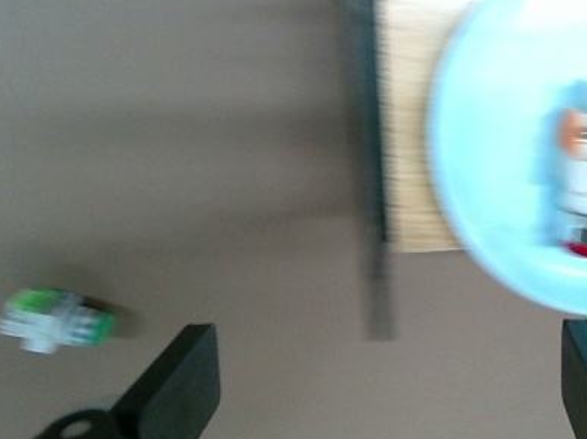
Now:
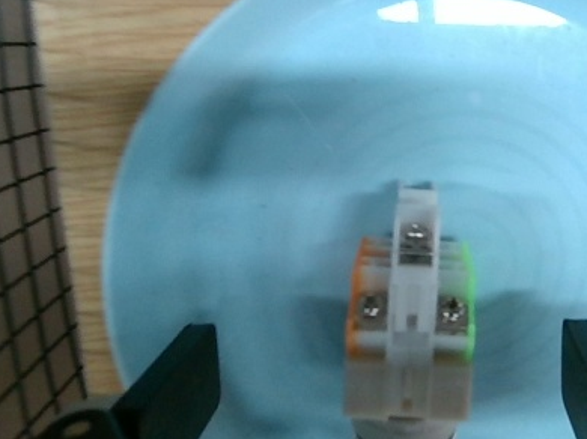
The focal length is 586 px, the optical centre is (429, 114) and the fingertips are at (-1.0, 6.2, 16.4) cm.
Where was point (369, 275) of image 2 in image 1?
[581, 118]
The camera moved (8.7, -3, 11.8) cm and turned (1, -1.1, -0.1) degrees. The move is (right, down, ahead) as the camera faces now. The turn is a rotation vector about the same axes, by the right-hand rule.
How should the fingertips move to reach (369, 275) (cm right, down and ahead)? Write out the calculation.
Same point in image 1: (581, 118)
Lens distortion: small
Corrected for the turn = (581, 118) rotated by (-1, 1.1, 0.1) degrees = (593, 129)
Disparity in x = 593 - 369 = 224 px
Pixels from centre = 593 - 429 = 164 px
Depth = (focal length · move right - pixels from centre · move ahead) / disparity = (586 · 8.7 - 164 · 11.8) / 224 = (5098.2 - 1935.2) / 224 = 3163 / 224 = 14.1 cm
Right of the camera = (x - centre x) · depth / focal length = (369 - 429) · 14.1 / 586 = -1.4 cm
Down from the camera = (y - centre y) · depth / focal length = (275 - 114) · 14.1 / 586 = 3.9 cm
From the fingertips = (right, down, depth) - fingertips = (-1.4, 3.9, 14.1) - (-1.0, 6.2, 16.4) = (-0.4, -2.3, -2.3) cm
Would the fingertips close on that exact spot? no
